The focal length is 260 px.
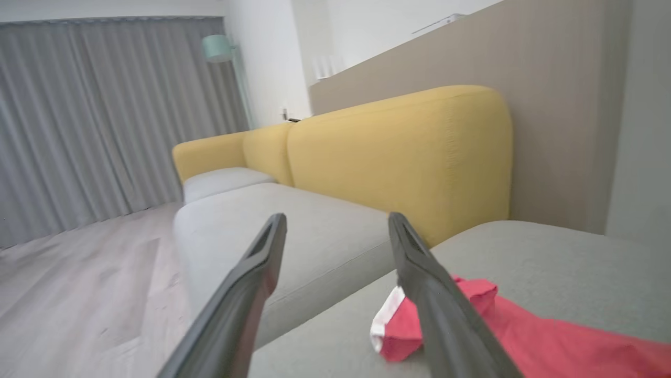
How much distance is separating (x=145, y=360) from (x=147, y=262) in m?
0.88

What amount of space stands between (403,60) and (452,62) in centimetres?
23.0

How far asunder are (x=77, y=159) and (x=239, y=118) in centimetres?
173.4

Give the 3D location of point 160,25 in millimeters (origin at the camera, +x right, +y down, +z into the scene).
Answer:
(-1914, -1921, 2689)

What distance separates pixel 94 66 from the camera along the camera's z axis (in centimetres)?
246.8

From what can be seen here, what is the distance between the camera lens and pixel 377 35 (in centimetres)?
143.5

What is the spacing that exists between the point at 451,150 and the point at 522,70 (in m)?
0.34

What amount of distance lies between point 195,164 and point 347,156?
1969 millimetres

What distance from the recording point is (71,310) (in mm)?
1124

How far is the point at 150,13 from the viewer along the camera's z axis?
255.4cm

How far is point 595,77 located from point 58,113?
3.88 m

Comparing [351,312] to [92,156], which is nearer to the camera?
[351,312]

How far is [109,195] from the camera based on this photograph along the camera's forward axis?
271.1 centimetres

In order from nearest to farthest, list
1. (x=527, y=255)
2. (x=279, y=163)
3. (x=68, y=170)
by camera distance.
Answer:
(x=527, y=255) < (x=279, y=163) < (x=68, y=170)

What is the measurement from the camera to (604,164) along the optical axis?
26.65 inches

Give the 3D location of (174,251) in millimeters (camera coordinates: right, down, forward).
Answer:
(-1028, 321, 1609)

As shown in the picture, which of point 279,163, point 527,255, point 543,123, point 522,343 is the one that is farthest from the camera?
point 279,163

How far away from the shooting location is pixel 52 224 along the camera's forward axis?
98.05 inches

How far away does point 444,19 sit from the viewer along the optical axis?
2.936 feet

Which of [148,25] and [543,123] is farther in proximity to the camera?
[148,25]

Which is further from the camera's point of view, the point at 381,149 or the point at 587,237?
the point at 381,149

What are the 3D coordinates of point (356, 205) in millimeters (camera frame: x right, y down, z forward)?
(72, 16, 869)

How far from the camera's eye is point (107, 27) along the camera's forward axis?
8.092 feet
